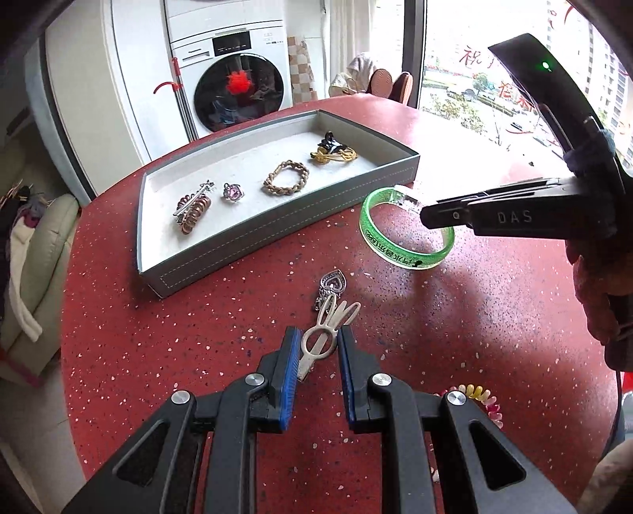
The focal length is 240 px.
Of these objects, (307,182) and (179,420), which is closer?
(179,420)

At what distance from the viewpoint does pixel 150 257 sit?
0.181m

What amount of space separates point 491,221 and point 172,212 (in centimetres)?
29.5

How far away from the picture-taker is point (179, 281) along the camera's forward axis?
6.73 inches

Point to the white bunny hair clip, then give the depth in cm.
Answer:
(325, 336), 13.0 cm

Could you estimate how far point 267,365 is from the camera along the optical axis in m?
0.086

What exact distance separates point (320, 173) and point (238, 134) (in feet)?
0.496

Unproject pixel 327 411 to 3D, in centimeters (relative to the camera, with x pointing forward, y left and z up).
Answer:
(12.4, -0.5, -8.1)

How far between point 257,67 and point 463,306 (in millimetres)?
1376

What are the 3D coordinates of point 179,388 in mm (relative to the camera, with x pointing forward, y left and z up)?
(131, 94, -80)

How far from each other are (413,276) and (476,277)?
0.059 meters

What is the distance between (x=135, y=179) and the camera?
0.329 m

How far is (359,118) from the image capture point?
0.404 m

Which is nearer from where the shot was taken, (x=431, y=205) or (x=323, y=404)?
(x=323, y=404)

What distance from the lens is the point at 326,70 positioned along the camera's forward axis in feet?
4.024

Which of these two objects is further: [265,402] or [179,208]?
[179,208]

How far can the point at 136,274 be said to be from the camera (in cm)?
19.4

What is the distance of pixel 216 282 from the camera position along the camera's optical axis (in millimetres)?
183
